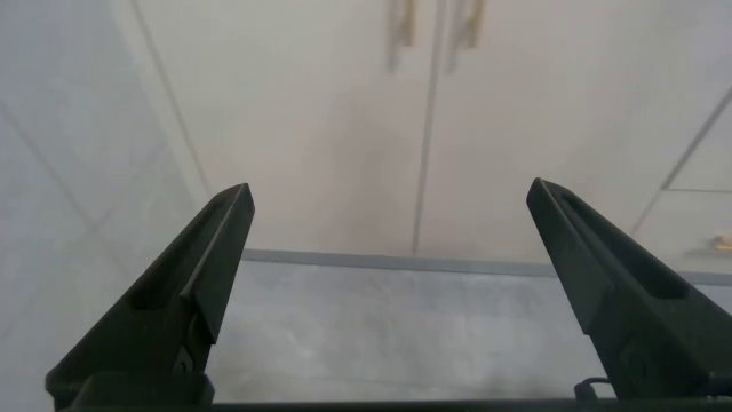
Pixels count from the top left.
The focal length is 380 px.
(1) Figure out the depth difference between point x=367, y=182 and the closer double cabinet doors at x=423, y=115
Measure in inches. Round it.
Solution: The front-to-back separation from the double cabinet doors at x=423, y=115 back to point x=367, y=182 is 4 in.
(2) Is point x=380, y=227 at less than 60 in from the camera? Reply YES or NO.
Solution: YES.
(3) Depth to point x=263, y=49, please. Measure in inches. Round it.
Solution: Relative to the camera, point x=263, y=49 sits at a depth of 19 in.
